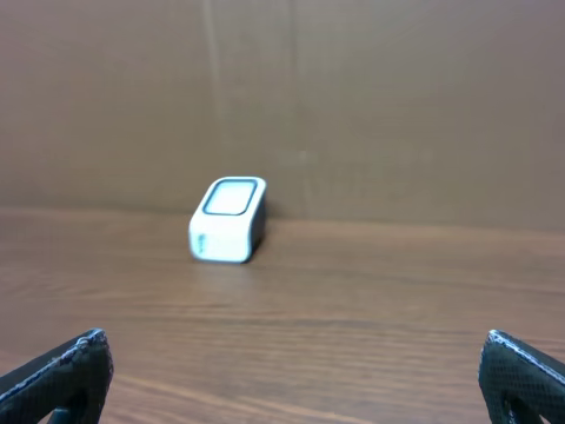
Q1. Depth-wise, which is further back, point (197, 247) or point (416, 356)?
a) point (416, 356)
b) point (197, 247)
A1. b

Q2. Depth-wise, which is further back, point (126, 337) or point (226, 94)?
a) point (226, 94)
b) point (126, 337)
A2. a

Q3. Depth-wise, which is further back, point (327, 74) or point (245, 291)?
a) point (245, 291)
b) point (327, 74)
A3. b

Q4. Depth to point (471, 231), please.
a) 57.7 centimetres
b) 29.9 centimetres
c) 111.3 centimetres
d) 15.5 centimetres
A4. a

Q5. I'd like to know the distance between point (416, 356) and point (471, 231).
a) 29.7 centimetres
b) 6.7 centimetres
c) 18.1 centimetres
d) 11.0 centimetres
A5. a

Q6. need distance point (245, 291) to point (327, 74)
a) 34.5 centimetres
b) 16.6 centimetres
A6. a

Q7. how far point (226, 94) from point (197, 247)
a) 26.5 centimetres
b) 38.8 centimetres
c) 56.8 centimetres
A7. a

